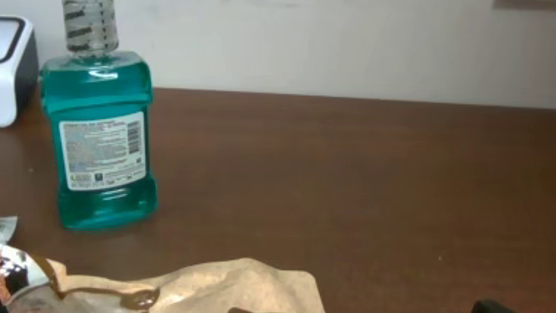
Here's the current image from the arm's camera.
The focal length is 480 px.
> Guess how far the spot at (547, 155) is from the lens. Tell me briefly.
The depth of the spot at (547, 155) is 564 mm.
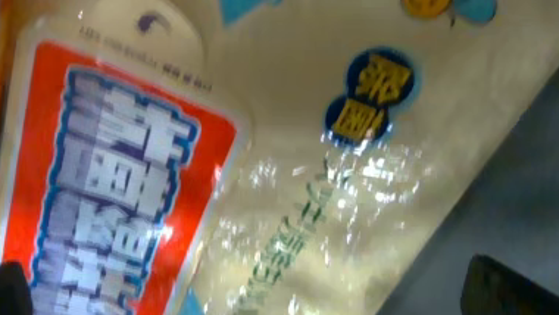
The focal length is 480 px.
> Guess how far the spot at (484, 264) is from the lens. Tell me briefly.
The depth of the spot at (484, 264) is 93 mm.
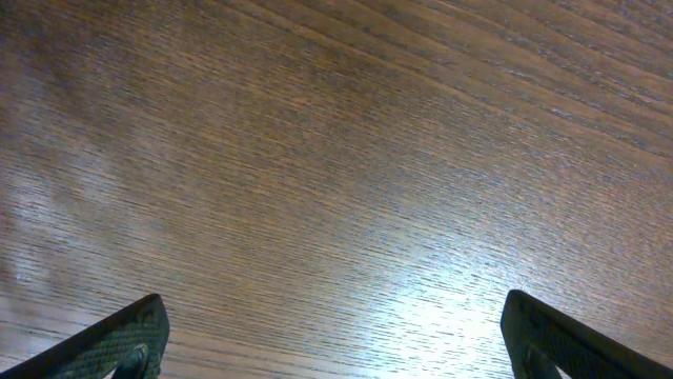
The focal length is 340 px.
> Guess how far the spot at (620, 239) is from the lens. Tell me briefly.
The depth of the spot at (620, 239) is 151 mm.
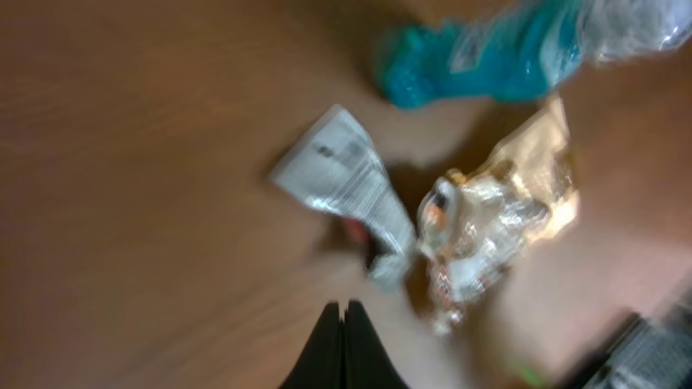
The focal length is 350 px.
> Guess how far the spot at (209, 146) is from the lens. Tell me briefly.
The depth of the spot at (209, 146) is 233 mm.
